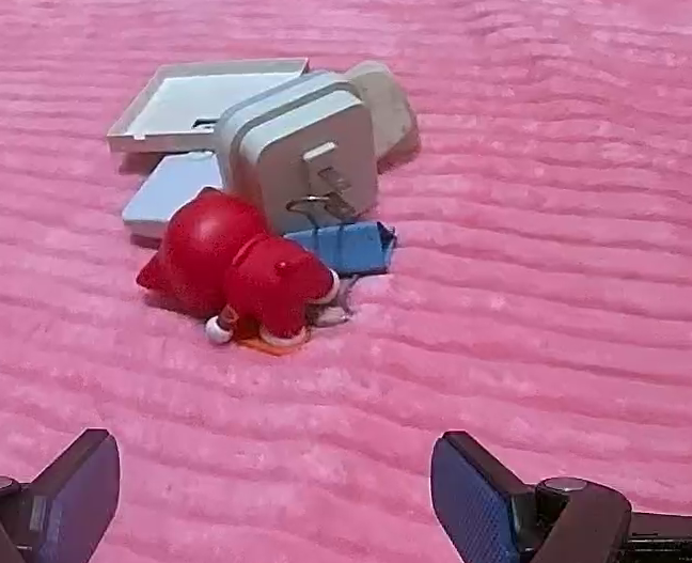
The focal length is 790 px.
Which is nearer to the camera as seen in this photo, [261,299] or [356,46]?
[261,299]

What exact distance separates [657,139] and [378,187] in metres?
0.144

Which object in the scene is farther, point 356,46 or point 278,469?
point 356,46

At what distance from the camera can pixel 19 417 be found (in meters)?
0.271

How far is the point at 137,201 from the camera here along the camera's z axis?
0.348 metres

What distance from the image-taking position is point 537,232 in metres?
0.328

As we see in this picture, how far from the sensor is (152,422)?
0.882ft

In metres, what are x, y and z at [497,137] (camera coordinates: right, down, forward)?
(0.074, -0.069, 0.381)

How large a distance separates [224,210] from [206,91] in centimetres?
14.6

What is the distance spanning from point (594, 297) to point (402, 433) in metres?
0.097

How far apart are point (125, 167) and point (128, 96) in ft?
0.247

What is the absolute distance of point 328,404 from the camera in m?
0.270

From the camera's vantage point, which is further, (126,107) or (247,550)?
(126,107)

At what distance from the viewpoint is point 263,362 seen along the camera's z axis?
0.288m

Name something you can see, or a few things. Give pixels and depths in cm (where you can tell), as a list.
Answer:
- flat white slab (167,190)
- blue binder clip (355,248): 31.5 cm
- shallow white box lid (201,105)
- white plug adapter (297,156): 31.0 cm

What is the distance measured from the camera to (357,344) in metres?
0.289

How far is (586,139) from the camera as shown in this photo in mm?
371

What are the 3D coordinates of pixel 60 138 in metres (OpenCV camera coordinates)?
(-0.156, -0.078, 0.415)
